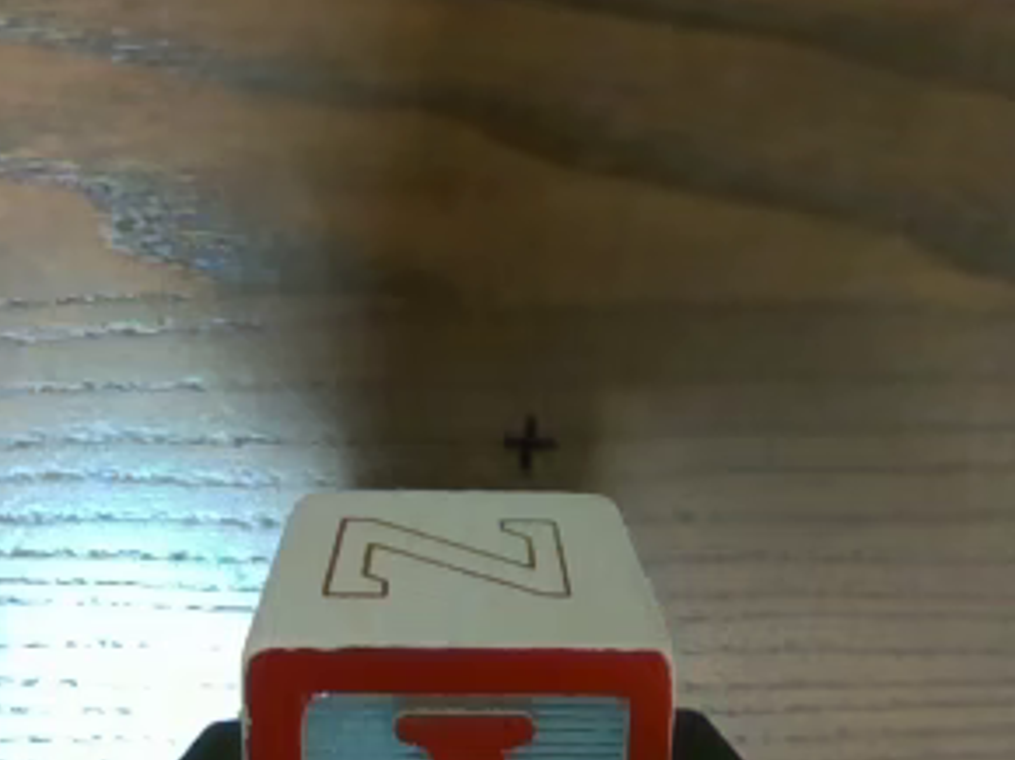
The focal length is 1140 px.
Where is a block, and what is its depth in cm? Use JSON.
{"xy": [460, 656], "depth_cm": 7.7}
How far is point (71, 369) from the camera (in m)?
0.131
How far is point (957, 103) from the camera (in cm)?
12.7
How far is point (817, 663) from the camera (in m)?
0.140
